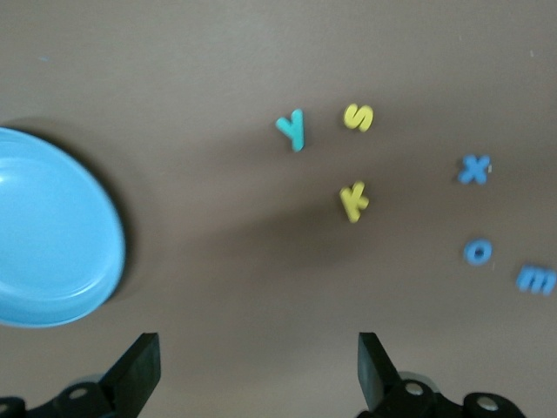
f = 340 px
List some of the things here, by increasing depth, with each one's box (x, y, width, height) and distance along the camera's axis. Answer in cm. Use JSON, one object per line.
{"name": "yellow letter", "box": [344, 104, 29, 28], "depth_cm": 29.2}
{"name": "yellow letter", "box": [339, 181, 30, 42], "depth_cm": 31.8}
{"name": "blue plate", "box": [0, 128, 125, 199], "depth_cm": 32.4}

